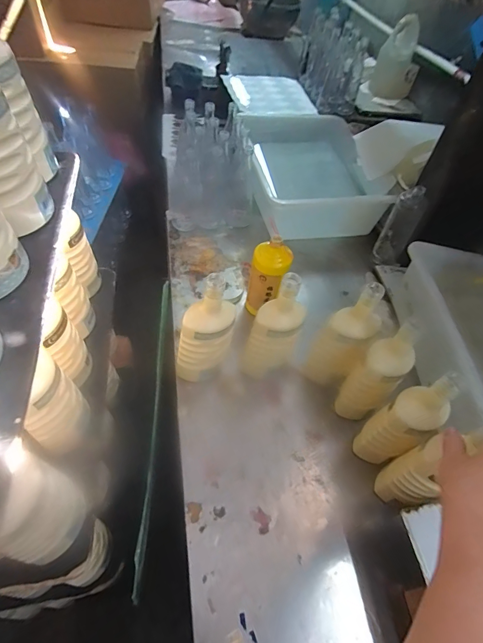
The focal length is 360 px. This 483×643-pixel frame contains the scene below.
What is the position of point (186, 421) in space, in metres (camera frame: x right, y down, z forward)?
(-0.101, 0.185, 0.665)

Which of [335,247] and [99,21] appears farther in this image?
[99,21]

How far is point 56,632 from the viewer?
94.6 centimetres

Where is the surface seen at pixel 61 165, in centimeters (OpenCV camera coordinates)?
(-30.8, -26.6, 62.6)

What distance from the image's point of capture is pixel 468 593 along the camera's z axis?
0.280 meters

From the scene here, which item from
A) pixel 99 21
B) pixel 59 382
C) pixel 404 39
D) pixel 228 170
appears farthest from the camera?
pixel 99 21

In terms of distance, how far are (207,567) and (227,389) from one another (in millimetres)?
309

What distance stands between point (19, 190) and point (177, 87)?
1.209m

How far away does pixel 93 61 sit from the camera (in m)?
1.727

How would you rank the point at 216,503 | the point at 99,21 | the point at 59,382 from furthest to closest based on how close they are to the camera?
1. the point at 99,21
2. the point at 216,503
3. the point at 59,382

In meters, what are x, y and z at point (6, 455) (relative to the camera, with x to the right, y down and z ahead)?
(-0.222, 0.128, 0.345)

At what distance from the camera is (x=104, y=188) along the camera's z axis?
3.851 feet

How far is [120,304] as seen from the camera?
1.485 meters

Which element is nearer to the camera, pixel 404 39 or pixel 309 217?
pixel 309 217

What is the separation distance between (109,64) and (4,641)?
6.992 ft

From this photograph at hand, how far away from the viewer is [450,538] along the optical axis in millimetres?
320

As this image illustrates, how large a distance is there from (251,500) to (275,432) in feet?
0.403

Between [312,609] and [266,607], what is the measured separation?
0.225ft

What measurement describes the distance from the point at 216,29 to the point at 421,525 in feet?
8.617

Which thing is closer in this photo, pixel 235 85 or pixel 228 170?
pixel 228 170

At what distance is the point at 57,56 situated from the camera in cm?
171.0

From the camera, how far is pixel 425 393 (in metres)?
0.528

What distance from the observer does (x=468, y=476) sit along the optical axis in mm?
356
